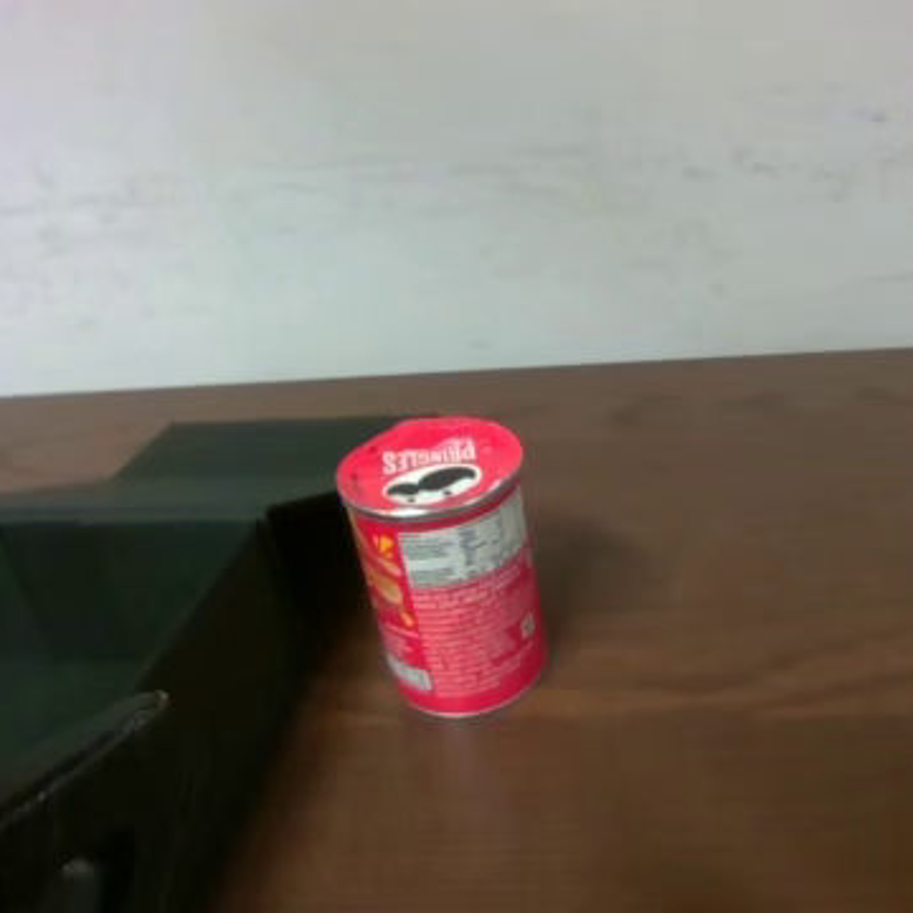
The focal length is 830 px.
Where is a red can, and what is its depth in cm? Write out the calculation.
Position in the image: (432, 478)
Endpoints: (424, 418), (459, 713)
Size in pixels = sqrt((459 - 424)^2 + (713 - 418)^2) = 297 px
Real size: about 11.9 cm
Depth = focal length * real size / size in pixels = 830 * 11.9 / 297 = 33.3 cm
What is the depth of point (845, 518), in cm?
42.4
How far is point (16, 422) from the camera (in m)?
0.613
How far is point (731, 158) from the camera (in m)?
0.567
